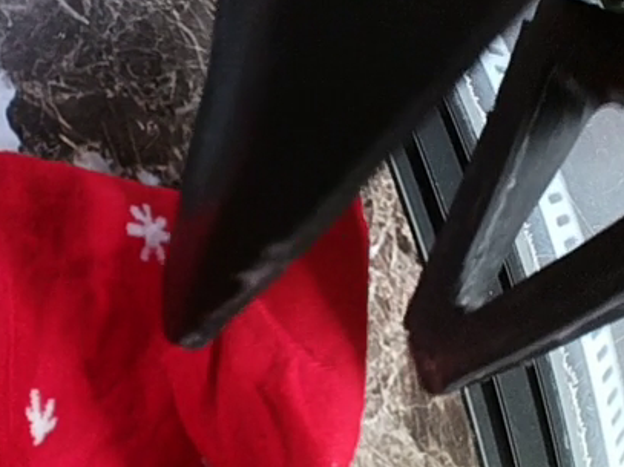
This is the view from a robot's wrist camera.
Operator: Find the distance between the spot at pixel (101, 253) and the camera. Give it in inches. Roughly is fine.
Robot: That's 3 inches.
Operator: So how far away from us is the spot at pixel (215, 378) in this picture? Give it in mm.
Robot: Roughly 75 millimetres from the viewpoint.
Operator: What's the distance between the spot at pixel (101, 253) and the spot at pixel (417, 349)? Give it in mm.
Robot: Roughly 57 millimetres in a straight line.
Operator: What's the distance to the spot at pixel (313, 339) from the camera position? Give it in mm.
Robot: It's about 83 millimetres away.
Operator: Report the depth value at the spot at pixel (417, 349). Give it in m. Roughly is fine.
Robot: 0.08 metres from the camera.
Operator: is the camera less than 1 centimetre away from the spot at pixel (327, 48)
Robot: no
